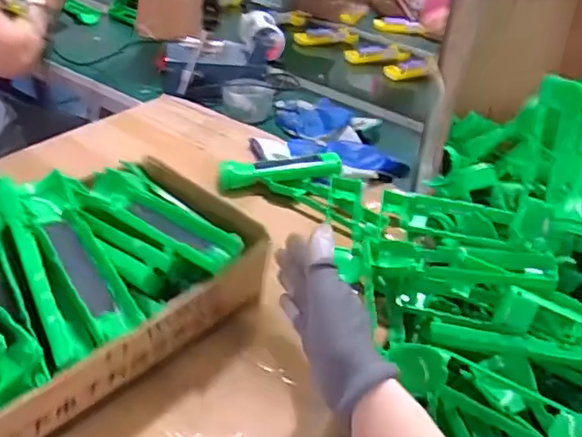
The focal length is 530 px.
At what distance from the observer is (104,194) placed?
494 millimetres

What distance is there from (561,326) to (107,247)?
412 mm

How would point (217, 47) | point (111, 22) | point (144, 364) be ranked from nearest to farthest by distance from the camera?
point (144, 364) < point (217, 47) < point (111, 22)

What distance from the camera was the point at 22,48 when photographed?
2.920ft

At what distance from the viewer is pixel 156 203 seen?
0.476 metres

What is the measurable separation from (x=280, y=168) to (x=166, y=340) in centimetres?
33.0

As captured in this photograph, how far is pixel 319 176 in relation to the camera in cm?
69.6

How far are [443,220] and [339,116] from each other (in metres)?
0.367

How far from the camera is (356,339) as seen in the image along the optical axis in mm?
353

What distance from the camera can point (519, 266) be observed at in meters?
0.524

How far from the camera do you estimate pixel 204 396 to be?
1.430 ft

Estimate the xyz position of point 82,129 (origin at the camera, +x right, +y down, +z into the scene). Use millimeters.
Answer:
(-292, -124, 729)

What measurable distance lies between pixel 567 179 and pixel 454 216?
0.363ft

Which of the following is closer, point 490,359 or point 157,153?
point 490,359

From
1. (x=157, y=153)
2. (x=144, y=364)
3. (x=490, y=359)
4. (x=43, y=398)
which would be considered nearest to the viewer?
(x=43, y=398)

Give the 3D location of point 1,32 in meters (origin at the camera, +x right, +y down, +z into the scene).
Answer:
(-0.477, -0.306, 0.849)

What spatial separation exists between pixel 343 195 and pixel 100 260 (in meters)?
0.331

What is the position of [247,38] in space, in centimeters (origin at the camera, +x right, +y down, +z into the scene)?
(-7.6, -31.3, 92.7)

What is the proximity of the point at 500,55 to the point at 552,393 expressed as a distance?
51.0 centimetres

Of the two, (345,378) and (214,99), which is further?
(214,99)

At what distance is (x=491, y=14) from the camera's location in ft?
2.692

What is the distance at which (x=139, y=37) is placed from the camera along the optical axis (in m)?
0.991
